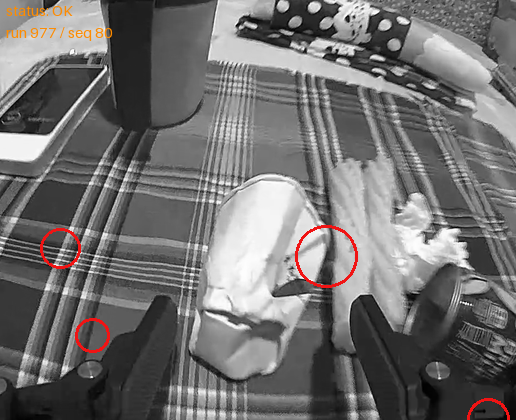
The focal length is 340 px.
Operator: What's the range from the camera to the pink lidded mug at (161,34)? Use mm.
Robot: Around 181mm.
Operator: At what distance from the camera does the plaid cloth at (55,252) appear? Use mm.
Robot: Around 160mm.
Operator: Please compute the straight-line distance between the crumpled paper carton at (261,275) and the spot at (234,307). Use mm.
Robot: Around 16mm.
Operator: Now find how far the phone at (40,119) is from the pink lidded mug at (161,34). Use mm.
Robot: Around 115mm.
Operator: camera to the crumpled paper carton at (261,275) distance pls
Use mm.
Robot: Around 127mm.
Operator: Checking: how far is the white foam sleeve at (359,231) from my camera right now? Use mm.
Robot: Around 166mm.
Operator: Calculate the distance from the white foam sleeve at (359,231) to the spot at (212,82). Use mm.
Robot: Around 206mm.
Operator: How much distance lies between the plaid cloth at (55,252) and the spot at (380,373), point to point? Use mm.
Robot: Around 162mm.
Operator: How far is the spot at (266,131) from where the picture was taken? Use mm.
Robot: Around 262mm.
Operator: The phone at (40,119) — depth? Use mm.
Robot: Around 214mm.
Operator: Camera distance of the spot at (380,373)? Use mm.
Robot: Around 81mm.
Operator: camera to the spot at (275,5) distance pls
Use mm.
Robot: Around 556mm.
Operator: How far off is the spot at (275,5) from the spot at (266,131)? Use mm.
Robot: Around 430mm.
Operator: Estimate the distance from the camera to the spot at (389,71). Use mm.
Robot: Around 583mm.
